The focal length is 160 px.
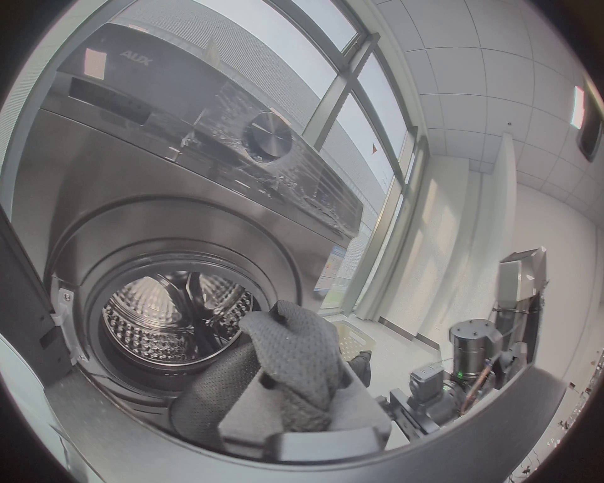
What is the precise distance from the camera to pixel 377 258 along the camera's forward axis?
1.95 meters

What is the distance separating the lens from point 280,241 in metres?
0.25

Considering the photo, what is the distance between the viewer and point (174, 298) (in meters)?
0.41

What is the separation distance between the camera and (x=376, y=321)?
6.813ft

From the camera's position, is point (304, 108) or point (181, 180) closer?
point (181, 180)

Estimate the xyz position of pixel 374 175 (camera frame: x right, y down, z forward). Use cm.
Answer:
(78.1, -70.6, 159.4)

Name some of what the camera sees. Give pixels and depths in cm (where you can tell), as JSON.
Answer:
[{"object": "garment", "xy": [290, 365]}, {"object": "drum", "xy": [173, 317], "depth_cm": 42.2}]

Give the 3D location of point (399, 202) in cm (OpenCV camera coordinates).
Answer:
(129.5, -51.3, 194.1)

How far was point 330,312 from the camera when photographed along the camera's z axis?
1778mm

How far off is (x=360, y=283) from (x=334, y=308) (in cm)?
44.5

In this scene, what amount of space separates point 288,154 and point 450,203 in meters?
2.63

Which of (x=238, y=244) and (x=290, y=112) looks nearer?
(x=238, y=244)

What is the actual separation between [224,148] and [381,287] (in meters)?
2.25

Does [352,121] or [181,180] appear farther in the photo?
[352,121]

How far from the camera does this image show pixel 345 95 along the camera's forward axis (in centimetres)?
84.1

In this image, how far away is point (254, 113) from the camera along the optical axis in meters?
0.16

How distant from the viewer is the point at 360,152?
52.04 inches

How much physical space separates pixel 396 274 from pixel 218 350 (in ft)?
7.58
